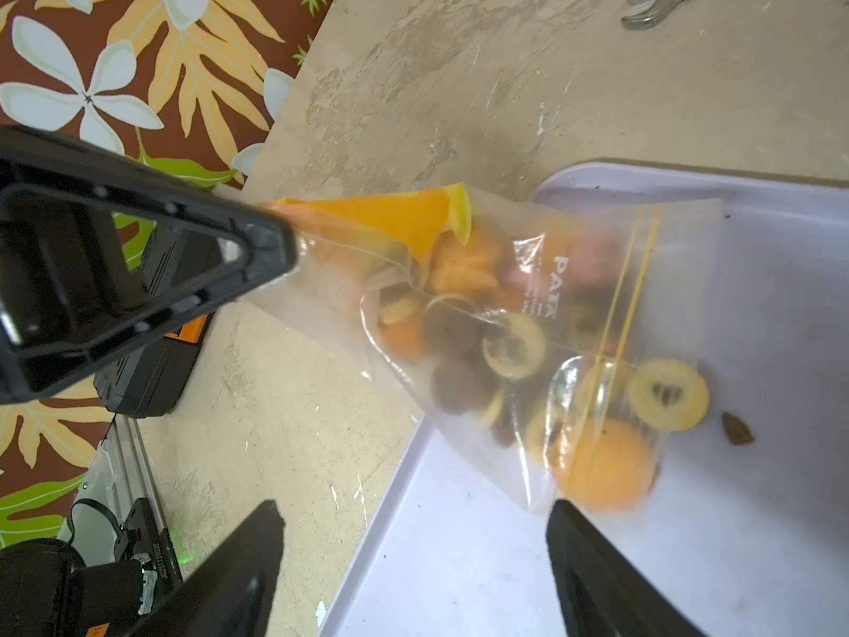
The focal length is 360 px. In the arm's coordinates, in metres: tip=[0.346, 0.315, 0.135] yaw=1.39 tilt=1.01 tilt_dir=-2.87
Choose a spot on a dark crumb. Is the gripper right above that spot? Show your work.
Dark crumb: pixel (737, 429)
Going straight down, the gripper lands at: (542, 503)
Error right in the picture ~ 0.084 m
Error up in the picture ~ 0.029 m
Picture right, in the arm's axes = (cos(yaw), sin(yaw)) = (cos(1.39), sin(1.39)) = (0.180, 0.984)
Picture up, in the arm's axes = (-sin(yaw), cos(yaw)) = (-0.984, 0.180)
Move = error right * picture right + error up * picture up = 0.084 * (0.180, 0.984) + 0.029 * (-0.984, 0.180) = (-0.013, 0.088) m
Goal = tip + move = (0.346, 0.315) + (-0.013, 0.088) = (0.333, 0.403) m
Length of the move = sqrt((-0.013)**2 + 0.088**2) = 0.089 m
Lined up (within 0.02 m)? 0.089 >= 0.02, so no
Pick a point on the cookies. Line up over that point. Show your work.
Cookies: pixel (669, 394)
Going straight down, the gripper lands at: (542, 503)
Error right in the picture ~ 0.063 m
Error up in the picture ~ 0.044 m
Picture right, in the arm's axes = (cos(yaw), sin(yaw)) = (cos(1.39), sin(1.39)) = (0.180, 0.984)
Picture up, in the arm's axes = (-sin(yaw), cos(yaw)) = (-0.984, 0.180)
Move = error right * picture right + error up * picture up = 0.063 * (0.180, 0.984) + 0.044 * (-0.984, 0.180) = (-0.032, 0.070) m
Goal = tip + move = (0.346, 0.315) + (-0.032, 0.070) = (0.314, 0.385) m
Length of the move = sqrt((-0.032)**2 + 0.070**2) = 0.077 m
Already lined up (within 0.02 m)? 0.077 >= 0.02, so no
